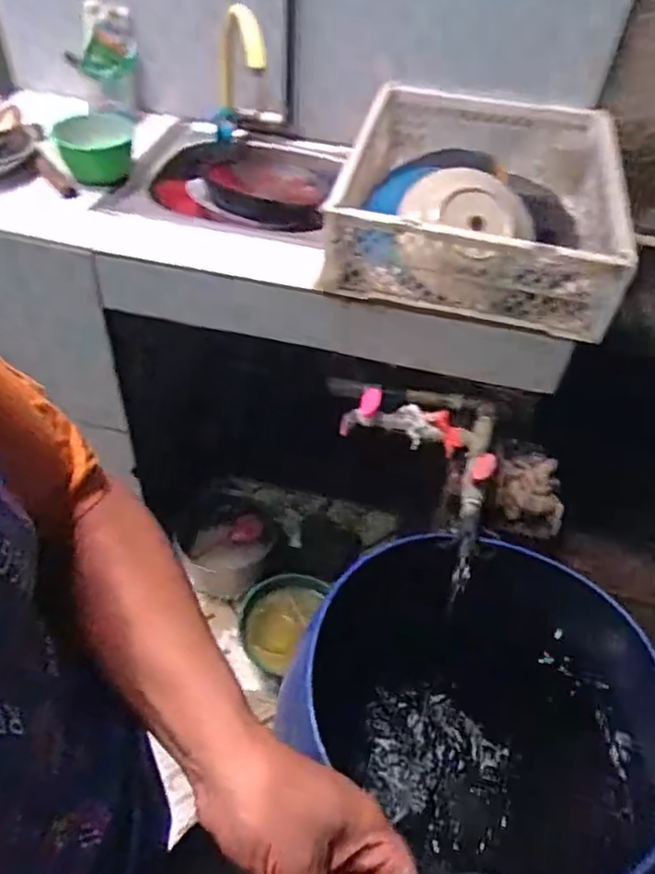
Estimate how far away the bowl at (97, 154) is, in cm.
109.4
